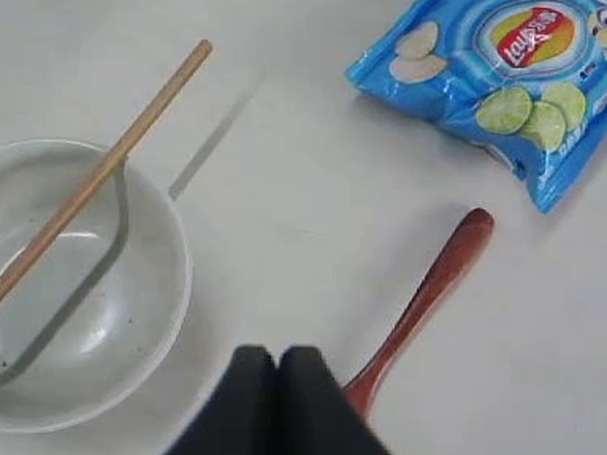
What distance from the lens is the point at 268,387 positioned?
101mm

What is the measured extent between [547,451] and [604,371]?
0.048 meters

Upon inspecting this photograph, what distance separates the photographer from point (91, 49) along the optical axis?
1.380 feet

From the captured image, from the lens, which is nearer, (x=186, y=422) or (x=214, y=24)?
(x=186, y=422)

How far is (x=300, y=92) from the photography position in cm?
42.1

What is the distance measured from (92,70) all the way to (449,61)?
0.617ft

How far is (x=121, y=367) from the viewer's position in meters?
0.345

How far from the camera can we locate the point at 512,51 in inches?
15.34

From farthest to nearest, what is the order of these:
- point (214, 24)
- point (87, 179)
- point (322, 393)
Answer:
point (214, 24)
point (87, 179)
point (322, 393)

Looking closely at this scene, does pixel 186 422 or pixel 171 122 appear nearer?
pixel 186 422

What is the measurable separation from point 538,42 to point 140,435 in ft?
0.875

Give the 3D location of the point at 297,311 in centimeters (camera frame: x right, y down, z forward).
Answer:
(-0.3, 4.1, 37.9)

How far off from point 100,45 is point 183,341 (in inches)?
6.76

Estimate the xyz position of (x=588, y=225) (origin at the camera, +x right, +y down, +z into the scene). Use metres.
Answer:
(0.144, -0.001, 0.406)

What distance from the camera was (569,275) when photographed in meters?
0.396

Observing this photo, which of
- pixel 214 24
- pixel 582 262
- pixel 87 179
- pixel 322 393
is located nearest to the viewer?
pixel 322 393

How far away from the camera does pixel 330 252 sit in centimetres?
39.1

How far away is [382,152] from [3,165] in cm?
18.9

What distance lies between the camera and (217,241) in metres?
0.388

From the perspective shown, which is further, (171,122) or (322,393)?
(171,122)

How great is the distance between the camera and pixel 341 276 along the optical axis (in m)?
0.387

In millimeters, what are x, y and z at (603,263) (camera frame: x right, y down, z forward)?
(148, 18, 400)

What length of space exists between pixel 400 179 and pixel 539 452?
0.473ft
